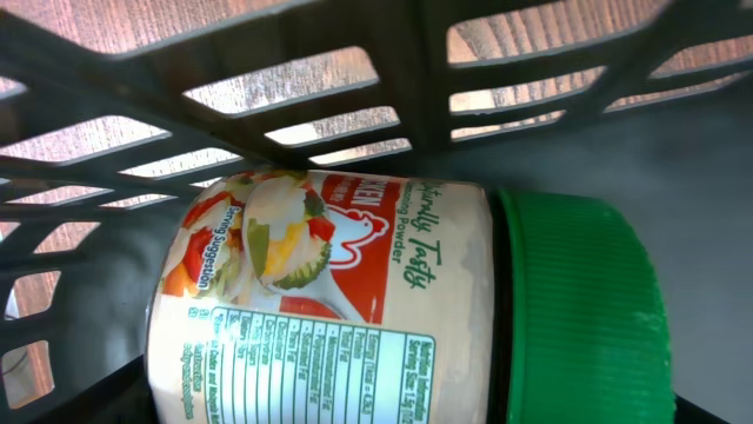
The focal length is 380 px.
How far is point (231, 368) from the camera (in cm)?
6.2
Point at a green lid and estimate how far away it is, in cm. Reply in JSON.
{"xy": [590, 376], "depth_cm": 6.0}
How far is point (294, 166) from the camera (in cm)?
10.3
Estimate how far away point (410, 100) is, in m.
0.074
